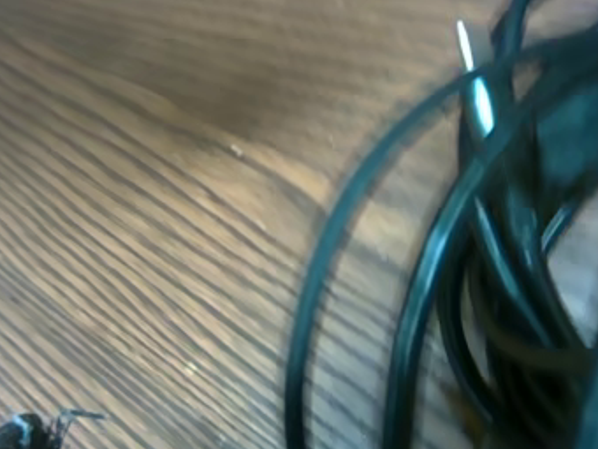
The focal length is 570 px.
Estimate the camera's range to pixel (247,441). Report lengths in mm. 139
how far apart pixel (408,208) and pixel (109,169)
Report lengths in mm. 97
So how far away from us is pixel (510,198) in this picture, in mm? 114
Is pixel (284,287) less than 70 mm away from where the picture was taken? Nope.
